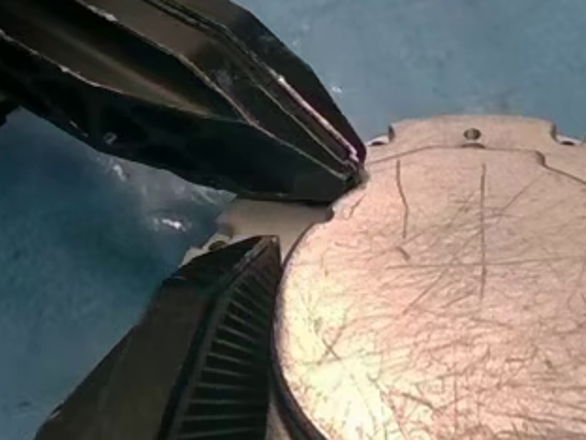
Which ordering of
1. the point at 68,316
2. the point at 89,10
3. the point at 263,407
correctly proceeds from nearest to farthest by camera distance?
the point at 263,407, the point at 89,10, the point at 68,316

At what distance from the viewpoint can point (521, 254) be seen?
0.098 metres

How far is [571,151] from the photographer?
0.378ft

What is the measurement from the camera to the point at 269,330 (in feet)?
0.320

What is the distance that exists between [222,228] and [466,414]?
49 mm

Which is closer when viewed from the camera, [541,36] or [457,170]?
[457,170]

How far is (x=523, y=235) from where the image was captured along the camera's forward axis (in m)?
0.100

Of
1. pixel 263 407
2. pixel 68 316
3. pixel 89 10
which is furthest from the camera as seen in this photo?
pixel 68 316

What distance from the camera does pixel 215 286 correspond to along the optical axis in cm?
8.8

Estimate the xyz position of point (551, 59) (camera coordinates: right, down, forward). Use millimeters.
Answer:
(74, -46, 203)

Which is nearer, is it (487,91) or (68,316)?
(68,316)

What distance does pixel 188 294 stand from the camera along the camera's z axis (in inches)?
3.39

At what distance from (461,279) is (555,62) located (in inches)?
5.04

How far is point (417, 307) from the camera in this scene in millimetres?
96

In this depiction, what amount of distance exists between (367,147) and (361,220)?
17 millimetres

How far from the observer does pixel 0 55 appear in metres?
0.127

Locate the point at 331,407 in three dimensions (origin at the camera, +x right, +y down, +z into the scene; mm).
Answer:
(5, 22, 88)

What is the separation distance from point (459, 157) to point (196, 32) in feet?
0.152

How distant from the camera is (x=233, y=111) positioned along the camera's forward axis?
11.4cm

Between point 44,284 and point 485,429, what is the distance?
109 millimetres

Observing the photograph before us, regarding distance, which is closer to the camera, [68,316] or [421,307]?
[421,307]

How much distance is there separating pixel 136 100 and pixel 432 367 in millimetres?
62

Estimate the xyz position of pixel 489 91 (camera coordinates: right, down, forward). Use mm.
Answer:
(53, -35, 196)
